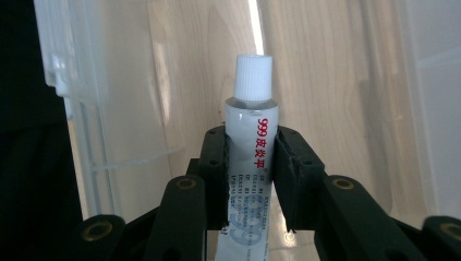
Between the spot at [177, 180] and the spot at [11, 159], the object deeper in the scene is the spot at [11, 159].
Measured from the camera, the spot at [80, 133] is 7.3 inches away.
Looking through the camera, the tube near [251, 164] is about 3.7 inches away.
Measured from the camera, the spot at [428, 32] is 7.6 inches away.
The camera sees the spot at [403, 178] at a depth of 7.6 inches.
